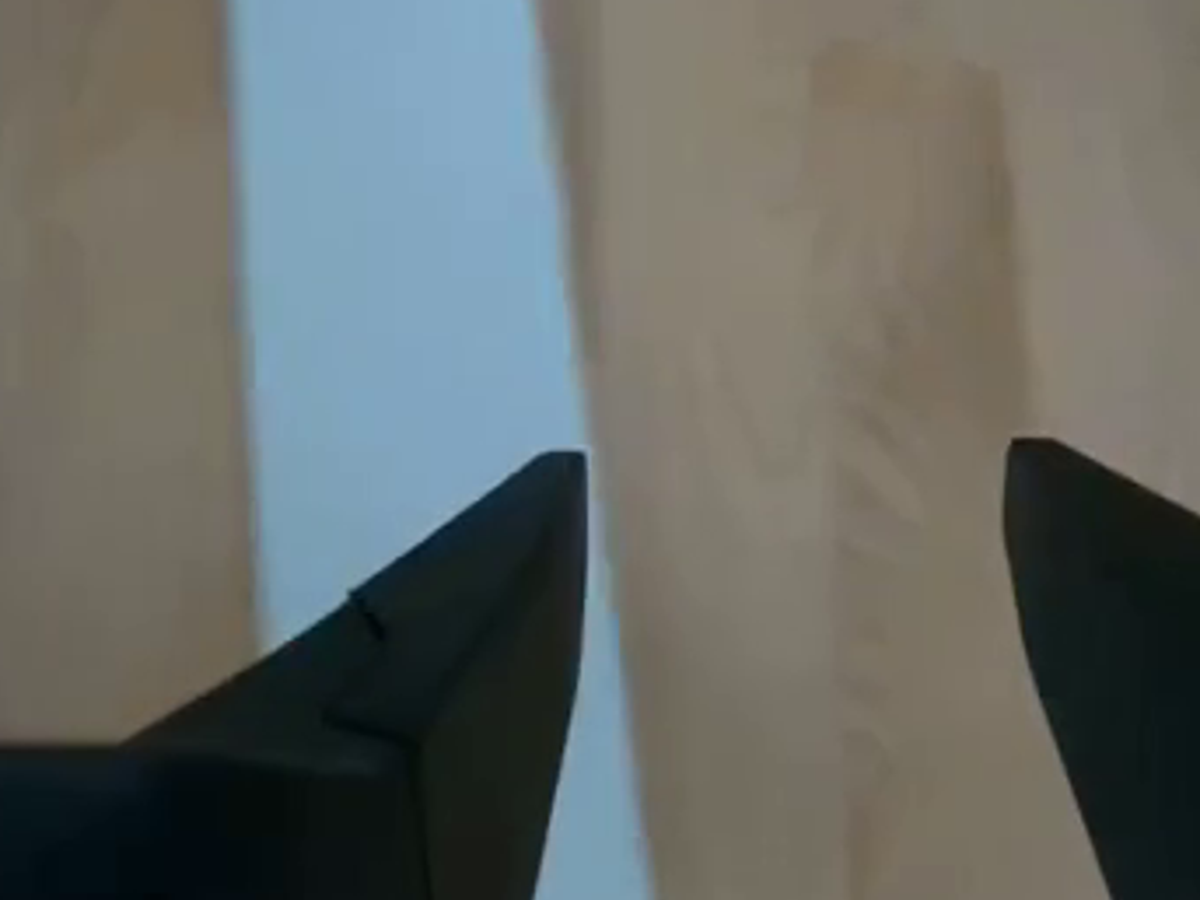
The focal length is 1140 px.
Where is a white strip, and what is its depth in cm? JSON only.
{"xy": [379, 187], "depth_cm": 18.9}
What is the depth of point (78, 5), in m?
0.18
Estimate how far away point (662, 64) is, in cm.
21.2
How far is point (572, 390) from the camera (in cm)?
18.9
